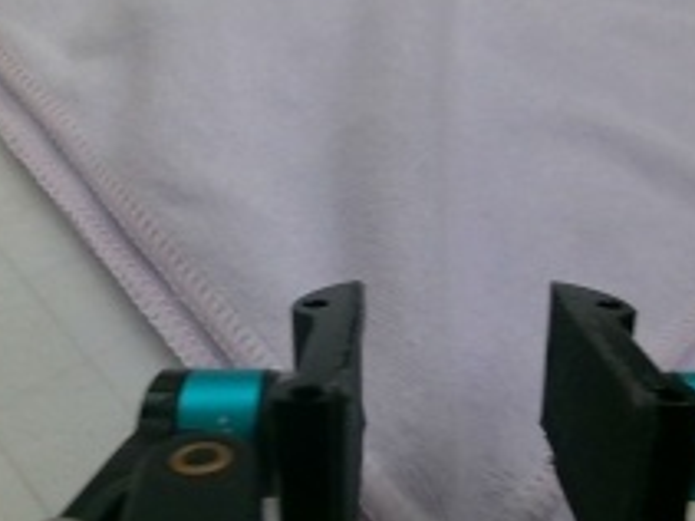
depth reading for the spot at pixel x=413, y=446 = 12.7 centimeters.
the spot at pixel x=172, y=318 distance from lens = 14.5 centimeters.
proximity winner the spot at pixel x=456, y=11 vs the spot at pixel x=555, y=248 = The spot at pixel x=555, y=248.
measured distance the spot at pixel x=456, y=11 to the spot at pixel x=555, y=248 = 10.7 centimeters.
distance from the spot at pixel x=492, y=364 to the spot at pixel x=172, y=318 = 6.5 centimeters.
